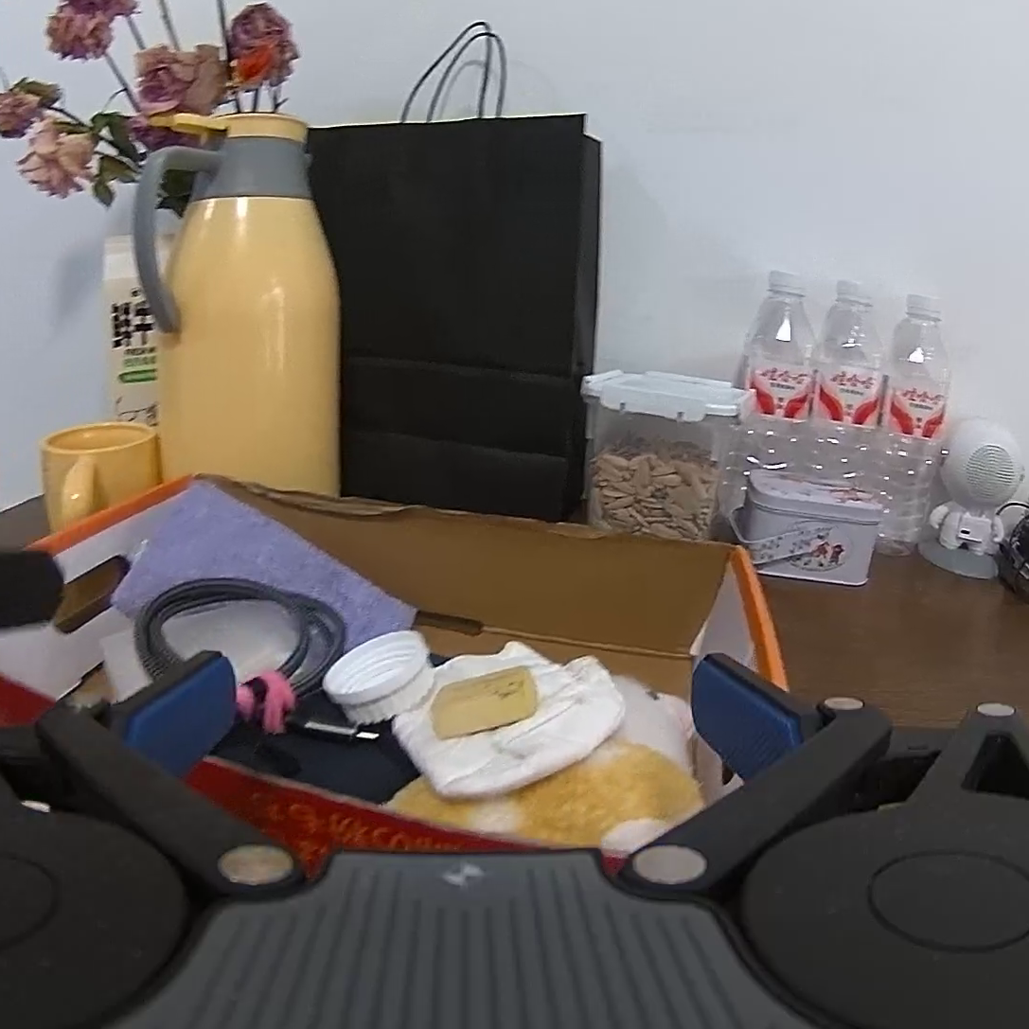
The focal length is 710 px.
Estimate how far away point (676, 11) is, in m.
0.51
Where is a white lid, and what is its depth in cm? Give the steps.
Pixel: (376, 671)
Opposite edges: (333, 703), (430, 654)
Apparent span = √((430 - 333)² + (703 - 654)²) = 109 px
True span ≈ 4.0 cm
Depth = focal length × true span / apparent span = 710 × 4.0 / 109 = 26.1 cm
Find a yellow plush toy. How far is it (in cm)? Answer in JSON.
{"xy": [560, 794], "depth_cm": 18.9}
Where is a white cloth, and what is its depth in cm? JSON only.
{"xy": [541, 742], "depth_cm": 20.2}
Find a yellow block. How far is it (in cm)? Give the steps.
Pixel: (487, 700)
Opposite edges: (430, 716), (538, 690)
Apparent span = √((538 - 430)² + (716 - 690)²) = 111 px
True span ≈ 3.6 cm
Depth = focal length × true span / apparent span = 710 × 3.6 / 111 = 23.0 cm
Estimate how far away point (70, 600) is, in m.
0.31
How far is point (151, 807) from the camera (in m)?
0.06
